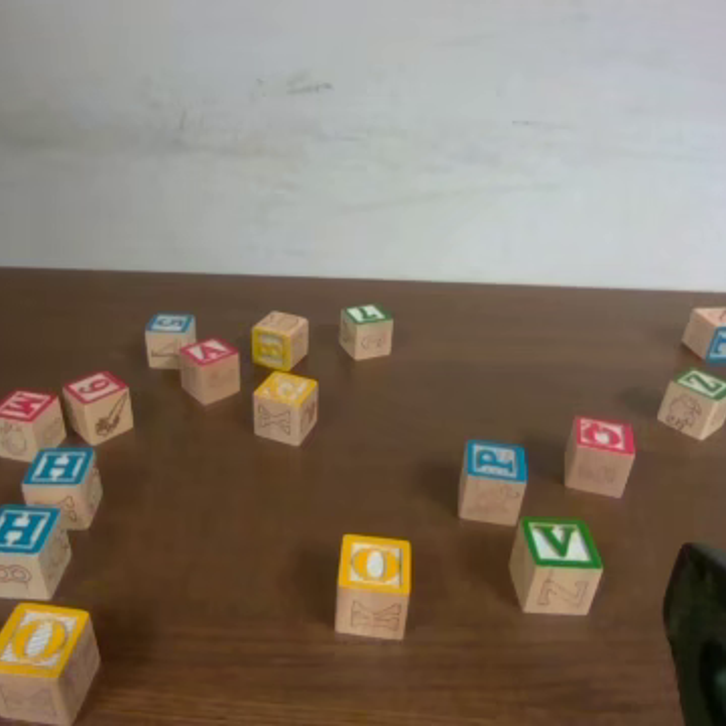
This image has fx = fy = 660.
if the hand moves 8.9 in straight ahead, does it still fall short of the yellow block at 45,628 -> No
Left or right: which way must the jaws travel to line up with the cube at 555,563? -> Hmm, right.
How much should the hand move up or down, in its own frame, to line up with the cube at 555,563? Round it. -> In the gripper frame, the vertical correction needed to align with the cube at 555,563 is 5 in down.
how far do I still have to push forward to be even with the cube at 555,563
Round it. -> Around 6 in forward.
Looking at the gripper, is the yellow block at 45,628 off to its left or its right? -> From what I can see, left.
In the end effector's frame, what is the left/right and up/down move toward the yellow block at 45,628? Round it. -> It's 4 in left and 5 in down in the gripper's frame.
